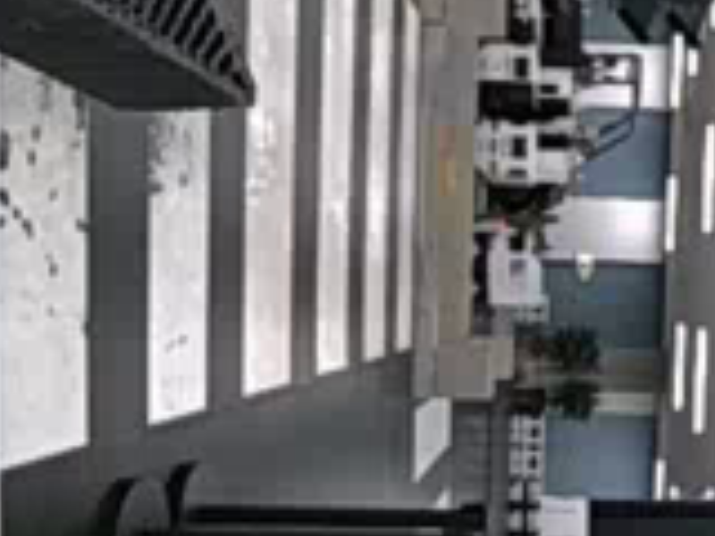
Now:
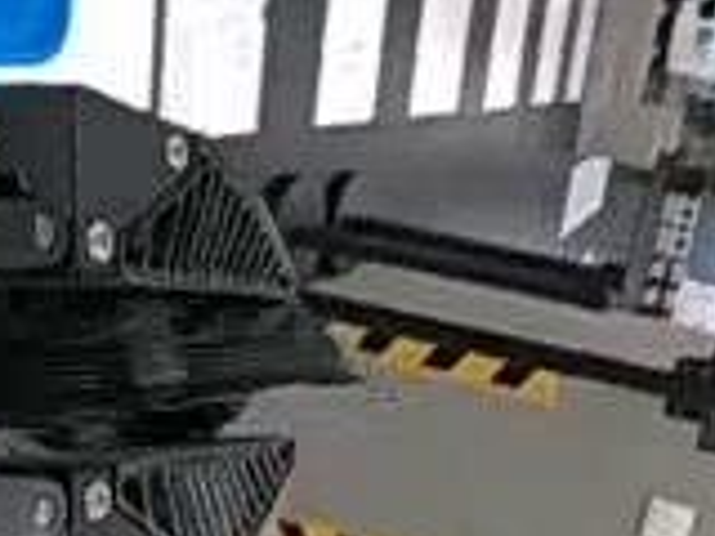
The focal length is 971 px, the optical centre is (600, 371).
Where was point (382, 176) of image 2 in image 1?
[224, 459]
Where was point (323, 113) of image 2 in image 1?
[157, 410]
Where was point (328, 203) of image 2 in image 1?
[171, 498]
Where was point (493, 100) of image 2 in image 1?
[326, 364]
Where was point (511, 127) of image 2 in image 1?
[348, 385]
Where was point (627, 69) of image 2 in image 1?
[451, 309]
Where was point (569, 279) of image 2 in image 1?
[428, 528]
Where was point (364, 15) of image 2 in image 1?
[186, 310]
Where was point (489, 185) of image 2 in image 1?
[333, 446]
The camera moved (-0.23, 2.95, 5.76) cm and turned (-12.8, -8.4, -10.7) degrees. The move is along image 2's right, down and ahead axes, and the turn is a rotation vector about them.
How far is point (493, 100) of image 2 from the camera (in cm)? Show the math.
In image 1: (326, 364)
Lens distortion: small
With the camera's turn undone = (326, 364) rotated by (12.8, 8.4, 10.7) degrees = (495, 109)
Disparity in y = 109 − 100 = 9 px, too small to triangulate
Depth ≈ 424.8 cm
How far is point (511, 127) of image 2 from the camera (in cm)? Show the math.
In image 1: (348, 385)
Lens distortion: small
With the camera's turn undone = (348, 385) rotated by (12.8, 8.4, 10.7) degrees = (513, 134)
Disparity in y = 134 − 127 = 7 px, too small to triangulate
Depth ≈ 474.1 cm
